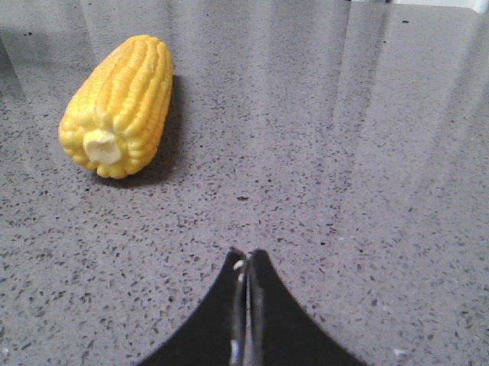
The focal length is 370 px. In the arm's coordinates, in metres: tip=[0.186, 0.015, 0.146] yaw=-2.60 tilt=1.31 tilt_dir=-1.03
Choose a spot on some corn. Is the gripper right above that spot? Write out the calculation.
Corn: pixel (118, 103)
Where the gripper would land: (248, 345)
Gap right in the picture ≈ -0.066 m
Gap up in the picture ≈ 0.102 m
Picture right, in the arm's axes = (cos(yaw), sin(yaw)) = (cos(-2.60), sin(-2.60)) = (-0.857, -0.516)
Picture up, in the arm's axes = (-sin(yaw), cos(yaw)) = (0.516, -0.857)
Move = gap right * picture right + gap up * picture up = -0.066 * (-0.857, -0.516) + 0.102 * (0.516, -0.857) = (0.109, -0.053) m
New position = tip + move = (0.186, 0.015) + (0.109, -0.053) = (0.295, -0.038) m
Distance to move = sqrt(0.109^2 + (-0.053)^2) = 0.121 m
Lined up (within 0.02 m)? 0.121 >= 0.02, so no
